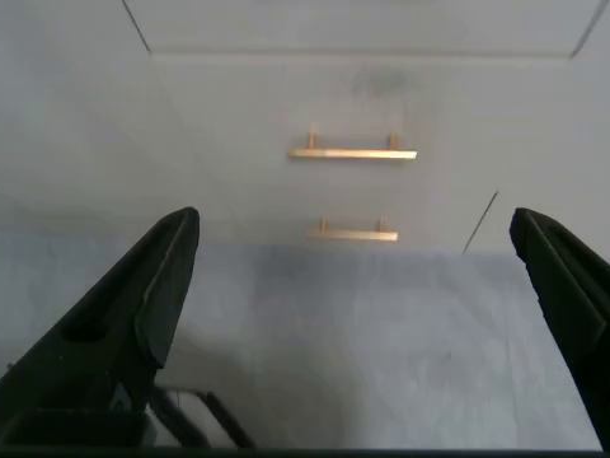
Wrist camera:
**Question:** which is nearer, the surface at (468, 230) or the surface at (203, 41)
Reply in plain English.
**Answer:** Out of the surface at (468, 230) and the surface at (203, 41), closest to the camera is the surface at (203, 41).

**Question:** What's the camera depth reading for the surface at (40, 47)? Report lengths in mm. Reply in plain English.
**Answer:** The surface at (40, 47) is at a depth of 440 mm.

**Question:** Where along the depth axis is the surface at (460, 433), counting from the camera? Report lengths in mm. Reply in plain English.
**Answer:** The surface at (460, 433) sits 746 mm from the camera.

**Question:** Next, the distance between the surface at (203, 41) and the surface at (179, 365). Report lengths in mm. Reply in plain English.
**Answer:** distance from the surface at (203, 41) to the surface at (179, 365) is roughly 649 mm

